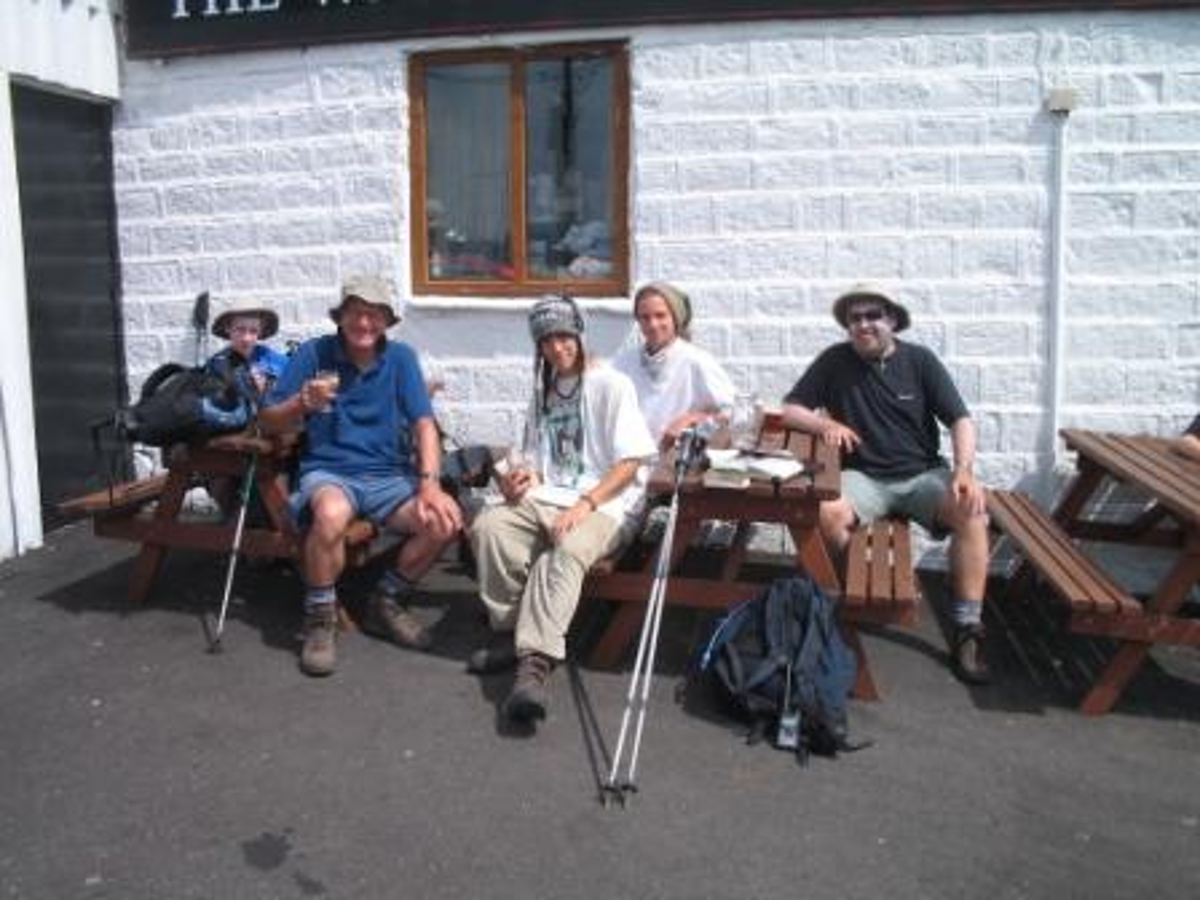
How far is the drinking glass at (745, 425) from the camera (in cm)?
494.7
